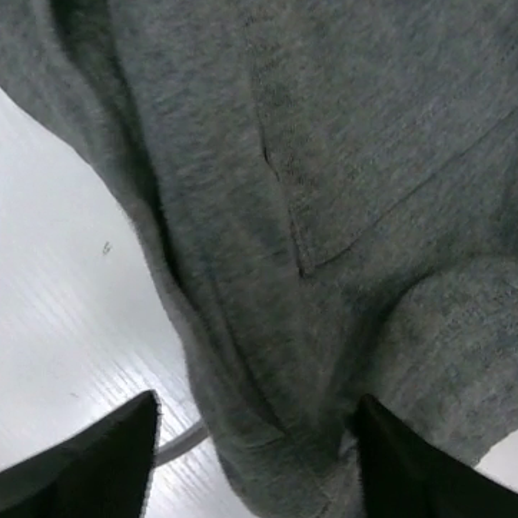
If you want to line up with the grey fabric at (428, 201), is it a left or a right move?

right

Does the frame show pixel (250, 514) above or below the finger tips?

below

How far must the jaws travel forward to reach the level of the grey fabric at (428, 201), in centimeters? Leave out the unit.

6.5

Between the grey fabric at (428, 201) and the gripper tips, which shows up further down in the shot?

the gripper tips

